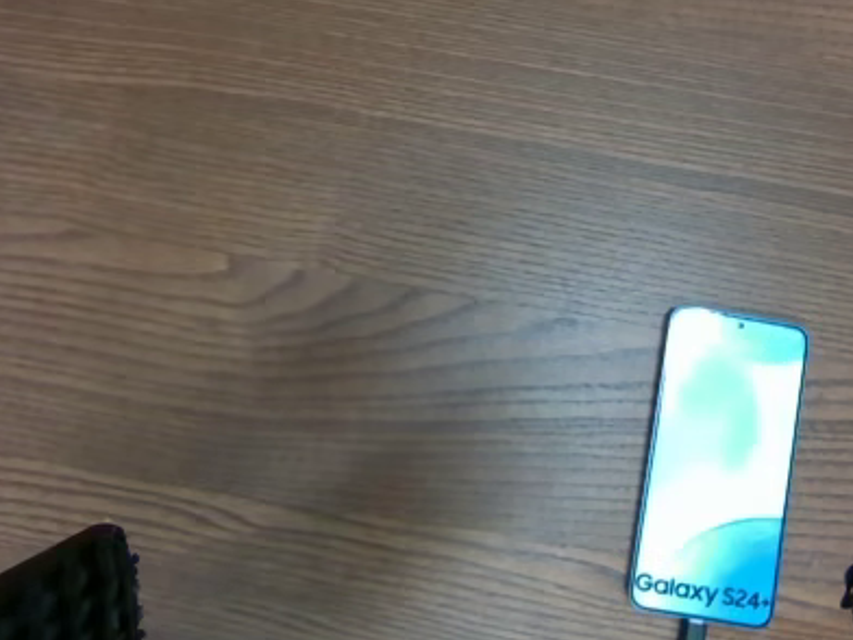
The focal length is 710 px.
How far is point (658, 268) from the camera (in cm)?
38.3
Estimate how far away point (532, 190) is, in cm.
38.4
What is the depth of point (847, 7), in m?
0.400
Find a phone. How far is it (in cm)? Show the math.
Position in the image: (708, 545)
Endpoints: (698, 617), (741, 315)
Apparent size = sqrt((741 - 698)**2 + (617 - 315)**2) = 305 px
Actual size ~ 15.7 cm
Depth = focal length * actual size / apparent size = 710 * 15.7 / 305 = 36.5 cm
